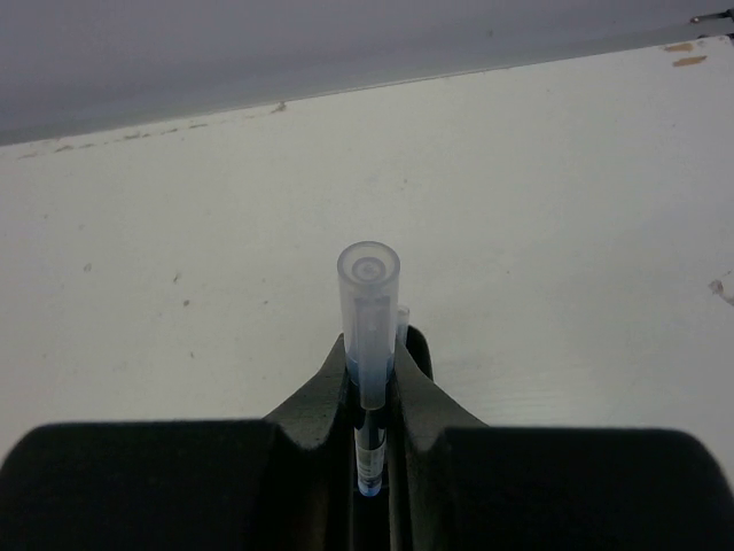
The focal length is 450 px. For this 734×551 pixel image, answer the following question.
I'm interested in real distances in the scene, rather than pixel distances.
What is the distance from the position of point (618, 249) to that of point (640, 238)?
0.070ft

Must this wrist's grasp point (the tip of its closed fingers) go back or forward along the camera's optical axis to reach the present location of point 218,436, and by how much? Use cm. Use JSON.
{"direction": "back", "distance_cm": 11.3}

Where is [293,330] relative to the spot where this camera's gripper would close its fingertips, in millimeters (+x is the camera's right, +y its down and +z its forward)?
(-66, 21, 220)

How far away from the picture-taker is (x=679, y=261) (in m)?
0.359

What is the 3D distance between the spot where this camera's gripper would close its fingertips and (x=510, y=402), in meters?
0.220

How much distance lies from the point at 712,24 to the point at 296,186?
1.504 feet

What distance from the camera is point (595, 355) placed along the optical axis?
1.109 ft

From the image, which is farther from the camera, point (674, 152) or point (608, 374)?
point (674, 152)

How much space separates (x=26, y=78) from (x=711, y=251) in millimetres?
649

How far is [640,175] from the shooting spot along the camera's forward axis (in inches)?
15.38

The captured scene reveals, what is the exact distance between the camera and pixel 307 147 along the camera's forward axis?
1.432 feet

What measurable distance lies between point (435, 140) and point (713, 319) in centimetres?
27.2

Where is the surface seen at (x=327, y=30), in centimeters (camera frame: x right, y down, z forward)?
(-4.7, -24.3, 43.1)

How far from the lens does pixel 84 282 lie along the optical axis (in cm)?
40.4

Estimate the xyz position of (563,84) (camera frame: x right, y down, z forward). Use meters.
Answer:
(0.183, -0.193, 0.435)

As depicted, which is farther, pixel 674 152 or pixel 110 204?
pixel 110 204

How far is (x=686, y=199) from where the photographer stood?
1.241 feet

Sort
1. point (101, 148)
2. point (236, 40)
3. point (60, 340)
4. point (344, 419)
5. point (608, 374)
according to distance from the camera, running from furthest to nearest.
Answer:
point (101, 148) > point (236, 40) > point (60, 340) > point (608, 374) > point (344, 419)

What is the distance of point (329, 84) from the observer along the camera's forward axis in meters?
0.473

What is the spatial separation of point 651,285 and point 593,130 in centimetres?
15.5

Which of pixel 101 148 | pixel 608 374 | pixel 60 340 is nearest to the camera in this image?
pixel 608 374

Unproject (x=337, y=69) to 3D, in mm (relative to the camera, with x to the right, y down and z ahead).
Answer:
(-40, -224, 471)

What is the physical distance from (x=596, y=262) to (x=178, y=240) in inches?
14.36

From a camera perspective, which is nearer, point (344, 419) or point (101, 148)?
point (344, 419)

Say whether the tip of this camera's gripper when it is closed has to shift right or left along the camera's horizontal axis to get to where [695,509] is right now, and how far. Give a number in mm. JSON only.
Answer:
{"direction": "right", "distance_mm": 23}

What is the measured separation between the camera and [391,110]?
1.453 feet

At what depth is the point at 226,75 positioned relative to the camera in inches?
18.26
